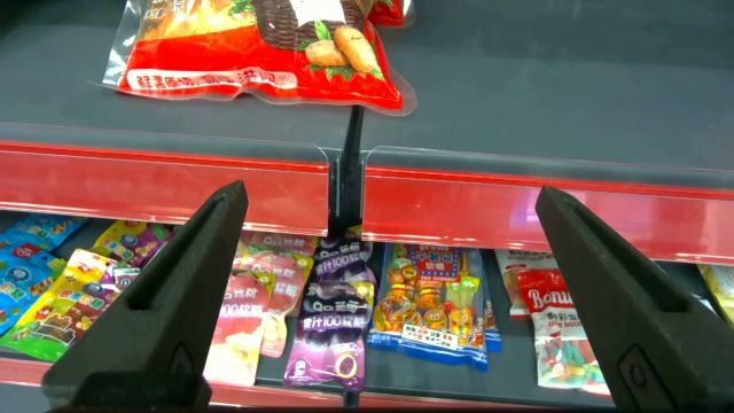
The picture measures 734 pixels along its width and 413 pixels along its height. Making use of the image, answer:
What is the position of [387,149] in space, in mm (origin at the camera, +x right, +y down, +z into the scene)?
(11, -34, 205)

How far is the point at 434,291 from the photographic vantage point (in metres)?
0.542

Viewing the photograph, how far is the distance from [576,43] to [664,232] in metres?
0.166

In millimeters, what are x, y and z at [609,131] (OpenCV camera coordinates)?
(146, -48, 223)

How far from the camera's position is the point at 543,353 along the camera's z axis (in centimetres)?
50.1

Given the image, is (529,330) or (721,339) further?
(529,330)

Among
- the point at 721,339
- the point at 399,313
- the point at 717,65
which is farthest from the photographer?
the point at 399,313

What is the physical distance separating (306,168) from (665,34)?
0.315m

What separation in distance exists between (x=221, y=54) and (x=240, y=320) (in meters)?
0.369

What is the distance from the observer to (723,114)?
234 mm

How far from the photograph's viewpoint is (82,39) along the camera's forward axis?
0.932ft

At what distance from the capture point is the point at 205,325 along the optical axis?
3.61 inches

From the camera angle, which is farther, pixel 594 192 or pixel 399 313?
pixel 399 313

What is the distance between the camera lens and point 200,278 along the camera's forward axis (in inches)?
3.48

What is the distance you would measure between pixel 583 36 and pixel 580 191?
0.572 feet

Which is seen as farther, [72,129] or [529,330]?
[529,330]

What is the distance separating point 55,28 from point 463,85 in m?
0.322

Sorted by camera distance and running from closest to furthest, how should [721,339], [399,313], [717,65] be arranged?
[721,339], [717,65], [399,313]

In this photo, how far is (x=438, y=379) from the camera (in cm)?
47.9

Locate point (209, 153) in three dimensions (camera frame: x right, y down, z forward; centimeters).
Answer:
(-8.7, -3.2, 20.7)

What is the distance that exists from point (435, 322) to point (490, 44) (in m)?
0.360

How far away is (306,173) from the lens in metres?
0.201

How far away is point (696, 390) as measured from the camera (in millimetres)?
64
